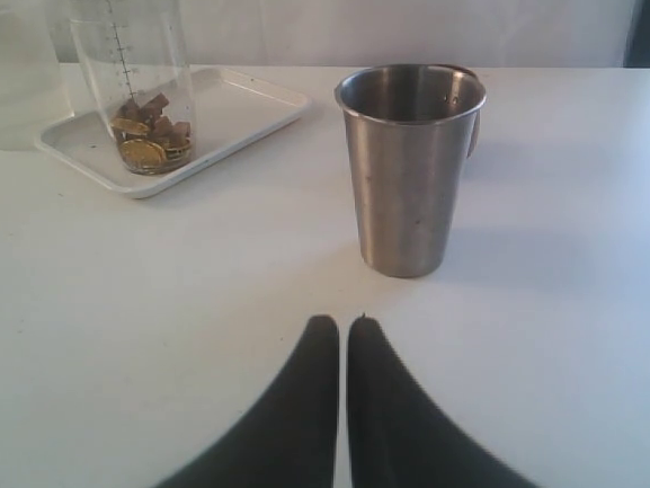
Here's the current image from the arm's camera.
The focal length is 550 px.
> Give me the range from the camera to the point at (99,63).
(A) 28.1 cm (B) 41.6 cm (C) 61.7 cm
(B) 41.6 cm
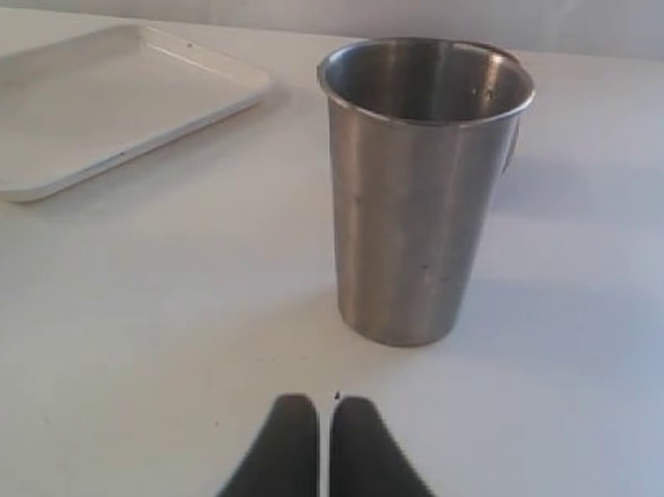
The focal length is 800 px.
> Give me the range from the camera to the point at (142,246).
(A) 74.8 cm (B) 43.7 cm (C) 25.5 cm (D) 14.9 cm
(B) 43.7 cm
